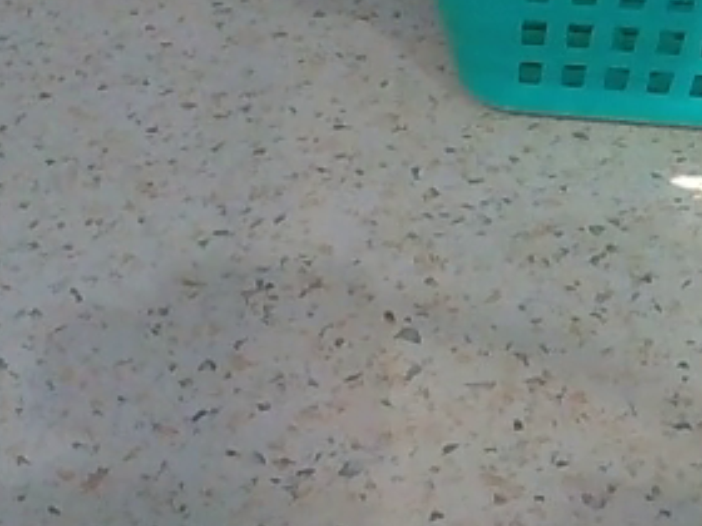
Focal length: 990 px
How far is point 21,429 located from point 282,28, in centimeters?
14.7 centimeters
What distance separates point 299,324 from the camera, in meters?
0.217 meters
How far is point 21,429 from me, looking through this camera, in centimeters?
20.2 centimeters
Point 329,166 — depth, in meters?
0.252 meters
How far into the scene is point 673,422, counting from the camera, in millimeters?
193 millimeters
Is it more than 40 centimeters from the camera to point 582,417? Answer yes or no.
No
